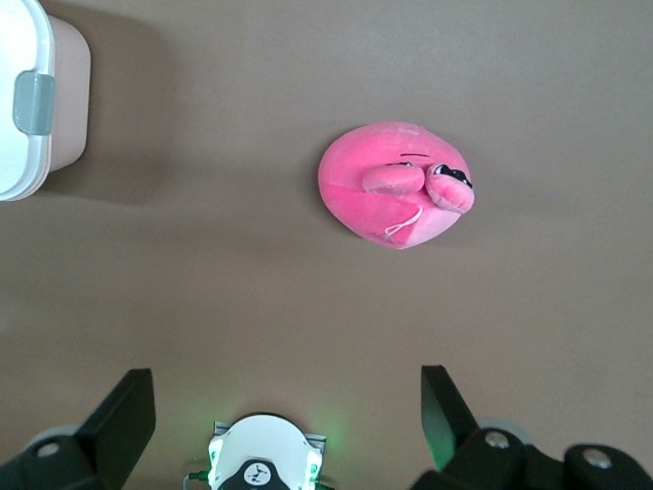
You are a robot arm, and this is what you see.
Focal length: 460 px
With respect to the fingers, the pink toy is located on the right.
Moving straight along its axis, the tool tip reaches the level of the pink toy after 12 in.
